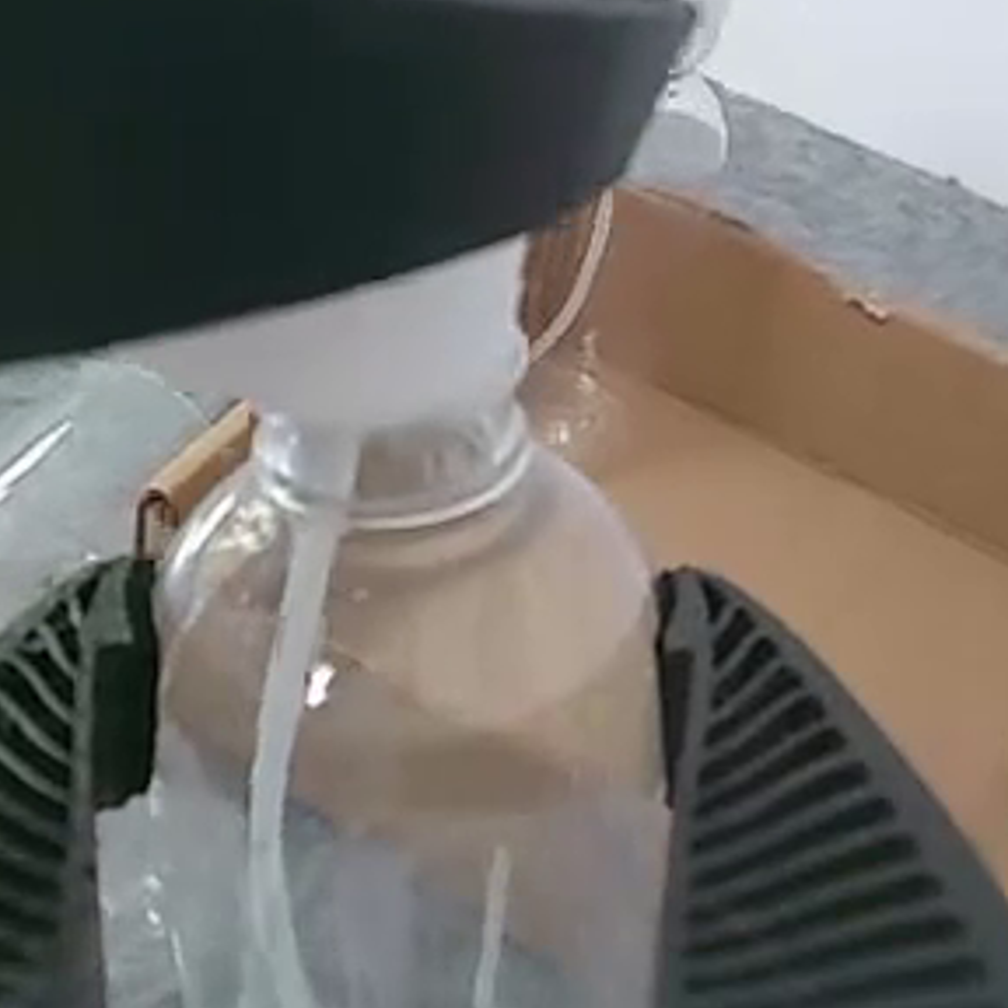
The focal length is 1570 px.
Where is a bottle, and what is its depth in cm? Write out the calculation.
Pixel: (411, 820)
Edges: (162, 680), (652, 680)
Span in pixels = 652 - 162 = 490 px
Actual span ≈ 3.8 cm
Depth = focal length · actual span / span in pixels = 1570 · 3.8 / 490 = 12.2 cm
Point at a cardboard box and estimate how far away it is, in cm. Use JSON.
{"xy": [953, 516], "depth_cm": 38.0}
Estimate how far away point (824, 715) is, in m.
0.11
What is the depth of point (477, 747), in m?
0.12
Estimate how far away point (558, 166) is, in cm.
8.2
